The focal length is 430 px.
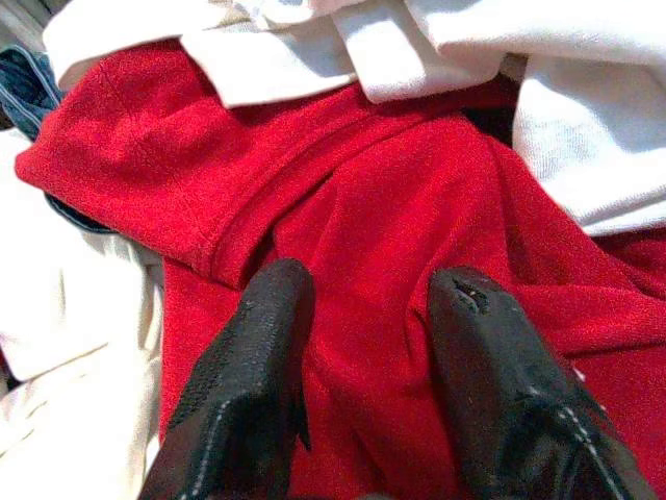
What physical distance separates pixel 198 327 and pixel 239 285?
1.9 centimetres

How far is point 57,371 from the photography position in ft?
0.56

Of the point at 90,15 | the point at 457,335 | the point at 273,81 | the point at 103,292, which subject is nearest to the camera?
the point at 457,335

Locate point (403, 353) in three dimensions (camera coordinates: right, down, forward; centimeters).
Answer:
(1.6, 2.5, 10.2)

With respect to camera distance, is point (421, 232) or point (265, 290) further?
point (421, 232)

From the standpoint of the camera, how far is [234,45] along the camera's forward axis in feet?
0.41

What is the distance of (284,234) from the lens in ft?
0.40

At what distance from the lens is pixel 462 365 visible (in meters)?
0.08

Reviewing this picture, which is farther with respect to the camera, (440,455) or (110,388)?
(110,388)

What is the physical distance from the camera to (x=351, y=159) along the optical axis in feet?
0.39

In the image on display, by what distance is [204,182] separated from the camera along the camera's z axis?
0.13 meters

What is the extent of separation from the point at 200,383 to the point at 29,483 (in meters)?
0.15

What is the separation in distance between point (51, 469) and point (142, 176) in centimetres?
11.6

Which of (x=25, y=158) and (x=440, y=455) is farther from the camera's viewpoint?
(x=25, y=158)

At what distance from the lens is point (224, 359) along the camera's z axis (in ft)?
0.22

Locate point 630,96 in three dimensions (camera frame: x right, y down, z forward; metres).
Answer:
(0.065, -0.035, 0.093)

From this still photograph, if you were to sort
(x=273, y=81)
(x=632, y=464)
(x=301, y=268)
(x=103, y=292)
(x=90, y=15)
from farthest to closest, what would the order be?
(x=103, y=292)
(x=90, y=15)
(x=273, y=81)
(x=301, y=268)
(x=632, y=464)

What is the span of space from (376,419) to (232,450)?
47mm

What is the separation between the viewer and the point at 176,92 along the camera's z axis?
0.14 meters

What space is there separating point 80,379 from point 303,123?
0.14 m

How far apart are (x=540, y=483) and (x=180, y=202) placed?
0.12m

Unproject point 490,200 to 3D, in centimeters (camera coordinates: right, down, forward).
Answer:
(3.9, -1.3, 10.7)

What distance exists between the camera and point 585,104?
0.321 feet
